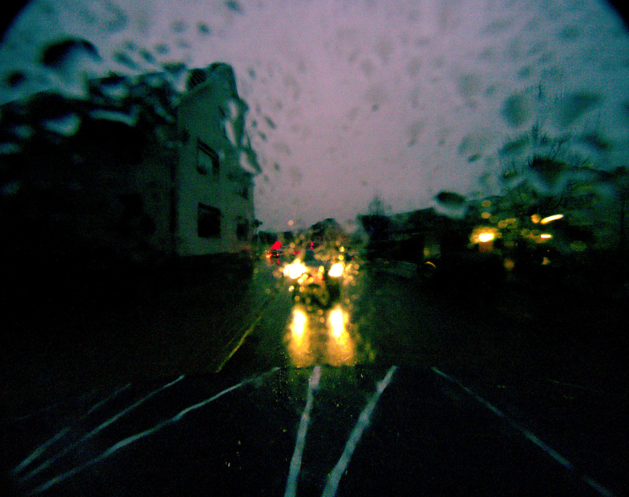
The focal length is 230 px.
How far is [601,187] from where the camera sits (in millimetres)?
18375

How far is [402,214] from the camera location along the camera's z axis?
56796 millimetres

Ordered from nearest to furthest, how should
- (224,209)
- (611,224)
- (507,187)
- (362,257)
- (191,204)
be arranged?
(507,187)
(191,204)
(224,209)
(611,224)
(362,257)

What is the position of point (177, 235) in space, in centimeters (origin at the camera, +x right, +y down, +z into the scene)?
(-505, -48, 844)

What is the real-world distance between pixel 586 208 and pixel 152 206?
3153 centimetres

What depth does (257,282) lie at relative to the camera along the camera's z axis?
38.4 feet

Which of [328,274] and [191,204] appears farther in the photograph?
[191,204]

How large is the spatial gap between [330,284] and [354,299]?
1253mm

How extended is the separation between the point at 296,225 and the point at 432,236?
32.3 metres

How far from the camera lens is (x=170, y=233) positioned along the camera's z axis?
825 cm

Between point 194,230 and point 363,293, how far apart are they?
729cm

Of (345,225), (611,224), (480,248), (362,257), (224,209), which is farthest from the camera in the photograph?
(345,225)

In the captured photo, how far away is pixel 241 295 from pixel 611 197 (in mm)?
28824

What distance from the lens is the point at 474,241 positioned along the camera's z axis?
44.6 feet

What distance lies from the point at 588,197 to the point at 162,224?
35.5m

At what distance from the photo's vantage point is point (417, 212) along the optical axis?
170 ft

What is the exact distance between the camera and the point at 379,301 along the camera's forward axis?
7.32 m

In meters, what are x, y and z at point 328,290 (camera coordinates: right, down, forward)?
(0.56, 1.63, 8.69)

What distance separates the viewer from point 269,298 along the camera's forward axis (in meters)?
8.17

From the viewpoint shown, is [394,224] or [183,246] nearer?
[183,246]

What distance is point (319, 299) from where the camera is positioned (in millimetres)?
8389

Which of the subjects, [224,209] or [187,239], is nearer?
[187,239]

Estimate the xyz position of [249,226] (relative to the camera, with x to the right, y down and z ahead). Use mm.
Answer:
(-4423, -1489, 15632)
